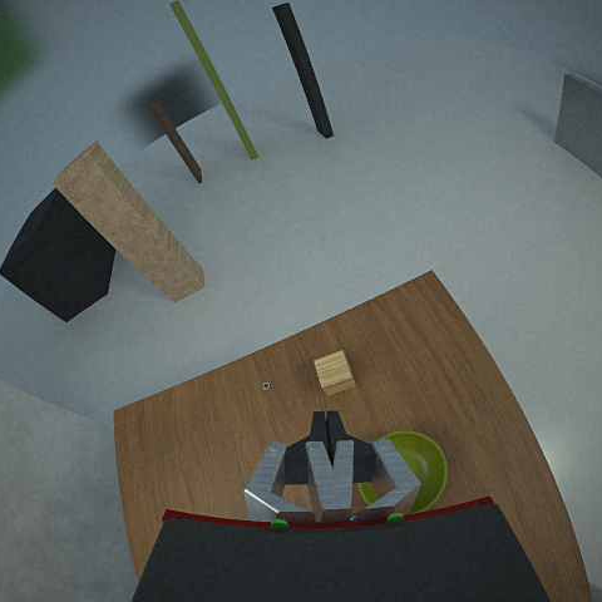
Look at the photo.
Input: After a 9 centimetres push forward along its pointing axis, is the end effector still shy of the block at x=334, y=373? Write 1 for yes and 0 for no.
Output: 1
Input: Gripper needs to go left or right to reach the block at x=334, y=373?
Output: Right
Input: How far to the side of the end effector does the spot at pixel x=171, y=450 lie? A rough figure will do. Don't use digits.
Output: Left: twenty centimetres
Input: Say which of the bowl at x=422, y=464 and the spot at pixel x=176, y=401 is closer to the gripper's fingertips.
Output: The bowl at x=422, y=464
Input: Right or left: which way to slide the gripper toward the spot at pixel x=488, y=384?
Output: Right
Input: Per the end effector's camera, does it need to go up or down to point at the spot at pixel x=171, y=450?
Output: Down
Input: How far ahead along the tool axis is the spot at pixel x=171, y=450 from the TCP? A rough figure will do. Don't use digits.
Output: Eighteen centimetres
